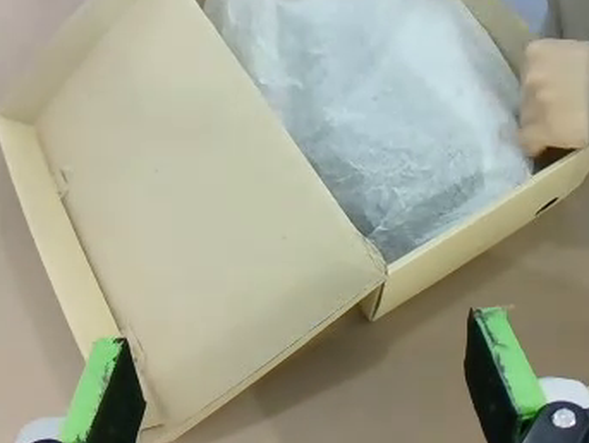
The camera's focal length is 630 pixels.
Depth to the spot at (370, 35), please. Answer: 0.490m
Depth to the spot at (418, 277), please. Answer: 0.424m
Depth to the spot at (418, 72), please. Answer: 0.481m
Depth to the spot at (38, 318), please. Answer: 0.514m
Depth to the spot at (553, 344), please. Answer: 0.441m
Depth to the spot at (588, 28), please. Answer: 0.540m
